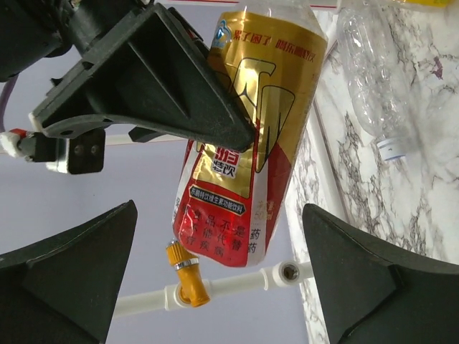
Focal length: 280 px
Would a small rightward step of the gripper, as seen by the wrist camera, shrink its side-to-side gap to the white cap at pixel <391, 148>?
yes

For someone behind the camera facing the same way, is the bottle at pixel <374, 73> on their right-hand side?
yes

